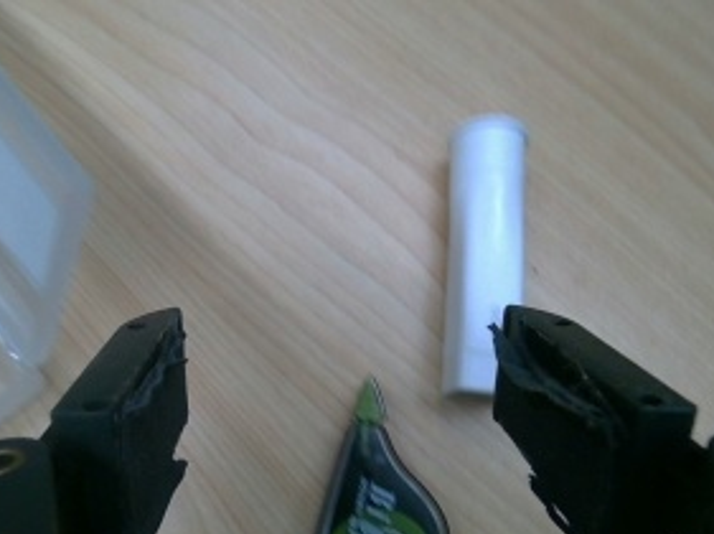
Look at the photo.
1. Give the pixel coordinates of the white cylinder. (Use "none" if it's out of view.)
[484, 247]
